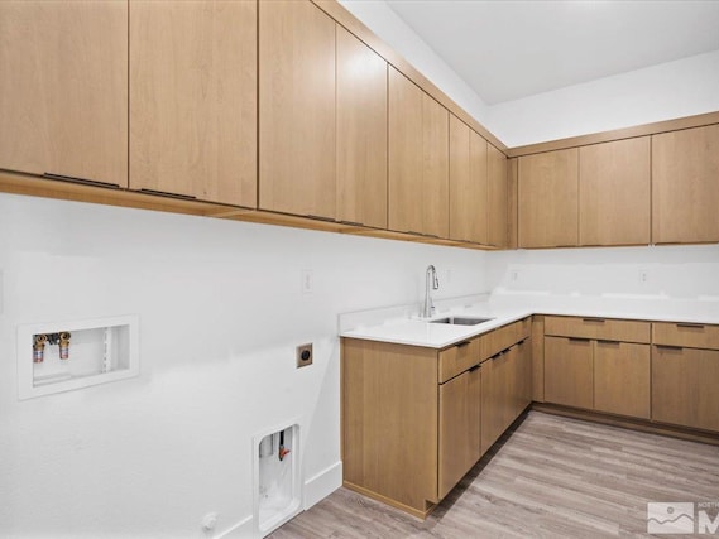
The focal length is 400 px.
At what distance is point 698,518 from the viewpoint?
1.89 meters

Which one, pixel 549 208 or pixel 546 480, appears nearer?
pixel 546 480

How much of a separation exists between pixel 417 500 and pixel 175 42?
6.96ft

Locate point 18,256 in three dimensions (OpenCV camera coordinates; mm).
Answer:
(-943, -35, 1140)

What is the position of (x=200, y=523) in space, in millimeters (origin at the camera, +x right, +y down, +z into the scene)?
(-620, 994, 1582)

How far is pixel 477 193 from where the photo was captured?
304 centimetres

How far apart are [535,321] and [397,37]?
2513 mm

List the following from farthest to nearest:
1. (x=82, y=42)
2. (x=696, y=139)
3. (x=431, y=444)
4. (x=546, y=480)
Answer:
(x=696, y=139)
(x=546, y=480)
(x=431, y=444)
(x=82, y=42)

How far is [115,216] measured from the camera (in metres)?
1.34

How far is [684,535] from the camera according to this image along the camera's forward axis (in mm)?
1774

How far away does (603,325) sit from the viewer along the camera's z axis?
310 centimetres

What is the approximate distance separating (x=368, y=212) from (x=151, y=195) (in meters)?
1.01

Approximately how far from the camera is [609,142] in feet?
10.8

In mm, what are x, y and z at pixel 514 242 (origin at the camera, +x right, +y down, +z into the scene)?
(1476, -251, 3716)

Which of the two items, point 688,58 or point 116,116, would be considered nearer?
point 116,116

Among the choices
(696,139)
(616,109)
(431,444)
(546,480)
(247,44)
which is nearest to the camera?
(247,44)

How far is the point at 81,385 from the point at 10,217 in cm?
52

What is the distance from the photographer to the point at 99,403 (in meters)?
1.30

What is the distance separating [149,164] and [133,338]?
610mm

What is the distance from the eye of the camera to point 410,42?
2.90 meters

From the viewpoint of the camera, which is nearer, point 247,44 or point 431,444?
point 247,44

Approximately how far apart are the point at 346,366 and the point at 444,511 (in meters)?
0.87

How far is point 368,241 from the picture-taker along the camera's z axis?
2.50m
